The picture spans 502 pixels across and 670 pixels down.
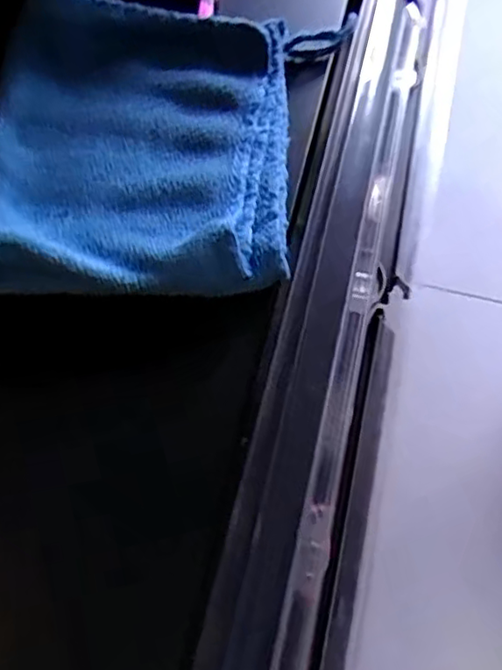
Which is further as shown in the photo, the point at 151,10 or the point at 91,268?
the point at 151,10

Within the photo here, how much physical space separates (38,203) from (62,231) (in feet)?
0.047

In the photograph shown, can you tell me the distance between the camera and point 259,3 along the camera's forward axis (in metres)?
0.361

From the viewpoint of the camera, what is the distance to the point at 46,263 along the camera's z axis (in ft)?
0.655

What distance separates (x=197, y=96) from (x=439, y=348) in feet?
1.692

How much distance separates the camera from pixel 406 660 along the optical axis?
57.9 centimetres

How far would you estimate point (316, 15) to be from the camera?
1.348 ft

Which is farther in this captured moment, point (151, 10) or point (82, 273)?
point (151, 10)

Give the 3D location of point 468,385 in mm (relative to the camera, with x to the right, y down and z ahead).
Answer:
(235, 54, 695)

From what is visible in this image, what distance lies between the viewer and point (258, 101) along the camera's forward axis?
23.9cm

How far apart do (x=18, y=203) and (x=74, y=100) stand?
0.165 ft

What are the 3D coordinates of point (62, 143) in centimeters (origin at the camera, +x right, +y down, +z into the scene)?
(-6.9, -7.0, 23.0)

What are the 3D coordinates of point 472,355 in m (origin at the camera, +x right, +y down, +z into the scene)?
(0.240, 0.022, 0.697)

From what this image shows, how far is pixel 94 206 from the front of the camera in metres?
0.220

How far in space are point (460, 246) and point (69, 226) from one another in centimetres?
64.5

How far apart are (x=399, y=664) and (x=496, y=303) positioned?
0.376m

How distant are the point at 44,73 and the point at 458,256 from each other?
634 mm

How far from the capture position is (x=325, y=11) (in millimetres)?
415

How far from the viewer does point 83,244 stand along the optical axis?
21.2cm

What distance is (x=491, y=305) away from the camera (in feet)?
2.305
